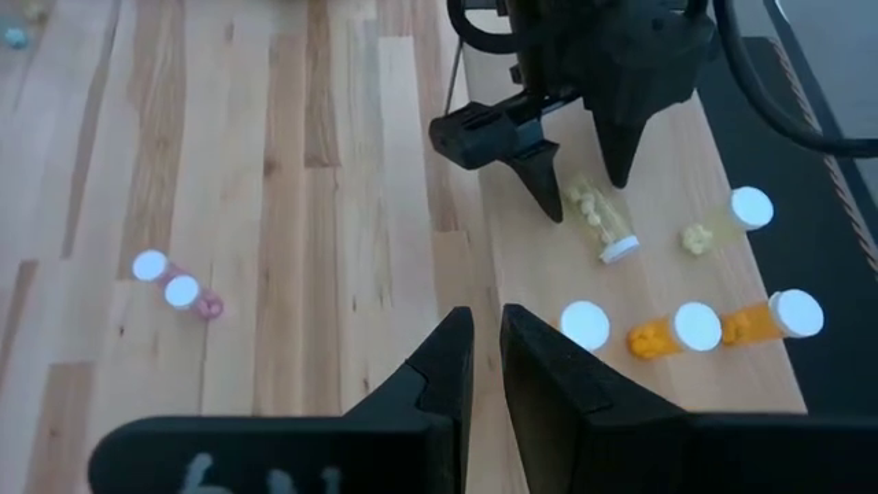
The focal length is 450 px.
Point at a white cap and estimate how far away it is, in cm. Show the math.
Pixel: (583, 316)
Endpoints: (564, 309), (607, 338)
Size in pixels = sqrt((607 - 564)^2 + (338 - 309)^2) = 52 px
True size: about 2.7 cm
Depth = focal length * true size / size in pixels = 450 * 2.7 / 52 = 23.4 cm
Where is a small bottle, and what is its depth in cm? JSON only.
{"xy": [687, 331], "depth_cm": 24.0}
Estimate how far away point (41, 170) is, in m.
0.456
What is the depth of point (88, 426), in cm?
38.1
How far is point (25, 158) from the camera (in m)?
0.460
